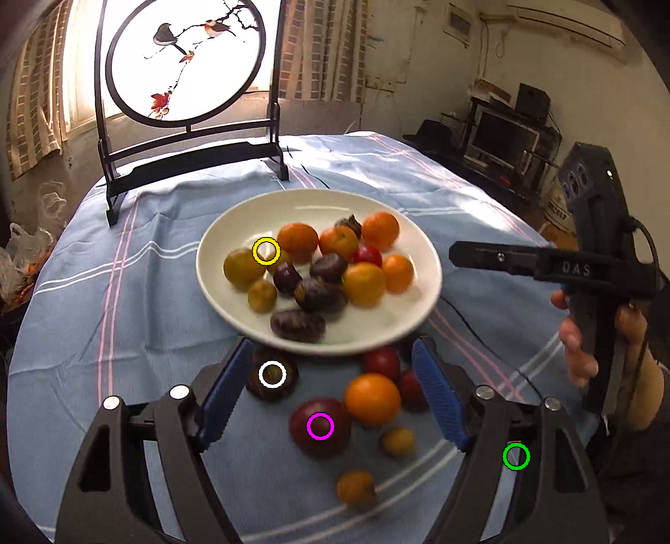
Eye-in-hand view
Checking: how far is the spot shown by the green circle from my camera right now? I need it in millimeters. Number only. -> 128
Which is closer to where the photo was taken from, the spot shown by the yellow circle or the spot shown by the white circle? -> spot shown by the white circle
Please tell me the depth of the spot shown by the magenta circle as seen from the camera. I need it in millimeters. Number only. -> 131
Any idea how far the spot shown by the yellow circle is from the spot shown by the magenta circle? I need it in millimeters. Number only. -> 205
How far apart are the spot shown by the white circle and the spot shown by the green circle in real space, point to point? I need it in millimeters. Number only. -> 212
